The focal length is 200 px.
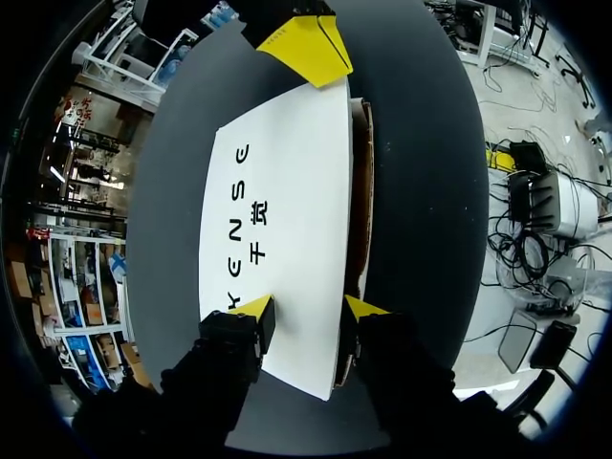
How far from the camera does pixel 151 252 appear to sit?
11.57 inches

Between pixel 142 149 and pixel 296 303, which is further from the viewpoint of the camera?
pixel 142 149

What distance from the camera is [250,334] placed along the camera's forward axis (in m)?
0.068

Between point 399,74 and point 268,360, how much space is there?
0.867ft

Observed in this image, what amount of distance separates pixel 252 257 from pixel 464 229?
0.146 m

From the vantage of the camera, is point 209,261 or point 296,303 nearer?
point 296,303

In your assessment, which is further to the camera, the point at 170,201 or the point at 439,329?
the point at 170,201

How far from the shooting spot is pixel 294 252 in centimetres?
10.2

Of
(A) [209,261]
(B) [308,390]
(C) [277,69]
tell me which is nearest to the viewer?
(B) [308,390]

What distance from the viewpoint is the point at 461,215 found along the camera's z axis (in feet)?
0.376

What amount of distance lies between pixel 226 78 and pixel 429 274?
372 mm

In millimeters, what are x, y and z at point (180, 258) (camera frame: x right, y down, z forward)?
(-179, 48, 241)

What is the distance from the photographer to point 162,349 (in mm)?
282

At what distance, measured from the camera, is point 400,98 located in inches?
5.41

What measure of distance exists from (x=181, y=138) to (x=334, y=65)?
31.9cm

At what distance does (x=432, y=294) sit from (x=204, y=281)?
0.601 ft

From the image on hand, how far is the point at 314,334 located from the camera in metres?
0.093

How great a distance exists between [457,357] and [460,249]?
0.295 feet

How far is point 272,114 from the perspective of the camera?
0.120 meters

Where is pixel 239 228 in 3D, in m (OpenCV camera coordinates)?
(-0.045, 0.002, 0.129)

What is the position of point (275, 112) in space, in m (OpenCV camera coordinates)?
(-0.021, -0.074, 0.118)

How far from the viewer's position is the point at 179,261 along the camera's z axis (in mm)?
243

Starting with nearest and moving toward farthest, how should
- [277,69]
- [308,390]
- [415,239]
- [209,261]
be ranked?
1. [308,390]
2. [415,239]
3. [209,261]
4. [277,69]
